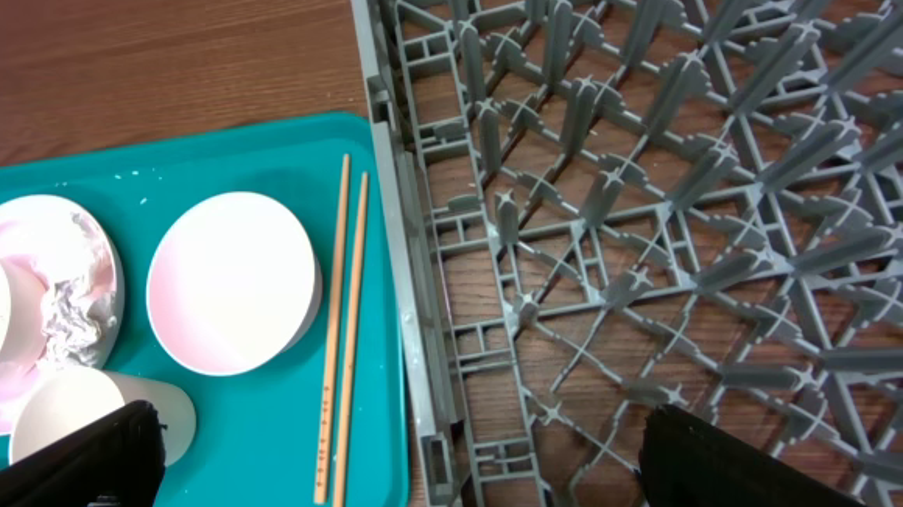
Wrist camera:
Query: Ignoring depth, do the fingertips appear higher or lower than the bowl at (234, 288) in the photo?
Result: lower
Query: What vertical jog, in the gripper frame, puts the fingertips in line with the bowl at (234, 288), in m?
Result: down 0.109
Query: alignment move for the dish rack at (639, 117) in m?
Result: right 0.153 and up 0.011
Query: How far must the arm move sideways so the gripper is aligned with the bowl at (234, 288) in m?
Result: left 0.122
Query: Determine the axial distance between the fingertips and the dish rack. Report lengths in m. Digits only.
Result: 0.260
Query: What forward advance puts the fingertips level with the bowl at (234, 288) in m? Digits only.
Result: 0.247
